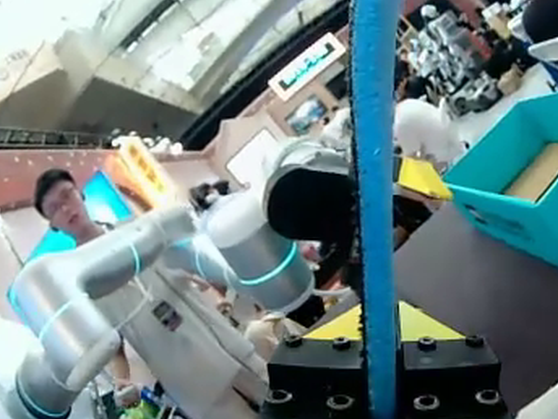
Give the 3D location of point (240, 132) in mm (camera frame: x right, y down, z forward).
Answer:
(-903, -1684, 7553)

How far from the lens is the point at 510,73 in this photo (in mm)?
3459

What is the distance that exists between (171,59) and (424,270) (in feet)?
21.935

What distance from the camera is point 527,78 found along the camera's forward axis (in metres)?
3.310

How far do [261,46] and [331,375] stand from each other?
7.813 m

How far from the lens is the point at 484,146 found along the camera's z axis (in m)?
0.648

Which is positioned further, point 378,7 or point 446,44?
point 446,44

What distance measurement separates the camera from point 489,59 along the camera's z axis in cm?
396.5

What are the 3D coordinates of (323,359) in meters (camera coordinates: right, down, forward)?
(0.009, 0.036, 0.077)

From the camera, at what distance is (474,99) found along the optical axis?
3.791 metres

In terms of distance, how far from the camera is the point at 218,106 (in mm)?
7617

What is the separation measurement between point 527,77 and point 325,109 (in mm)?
4440

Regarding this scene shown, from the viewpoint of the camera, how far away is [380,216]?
60 millimetres

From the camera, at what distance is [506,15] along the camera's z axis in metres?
3.717

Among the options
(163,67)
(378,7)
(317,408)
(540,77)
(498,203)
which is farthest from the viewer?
(163,67)

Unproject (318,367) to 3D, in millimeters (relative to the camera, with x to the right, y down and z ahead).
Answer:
(7, 37, 74)

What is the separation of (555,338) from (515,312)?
0.323 ft

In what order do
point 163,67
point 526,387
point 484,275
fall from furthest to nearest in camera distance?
point 163,67
point 484,275
point 526,387

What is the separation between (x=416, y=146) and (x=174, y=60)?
5653 millimetres

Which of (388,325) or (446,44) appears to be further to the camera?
(446,44)

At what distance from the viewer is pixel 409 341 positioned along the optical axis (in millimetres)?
81

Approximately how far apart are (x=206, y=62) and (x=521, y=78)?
19.779 ft
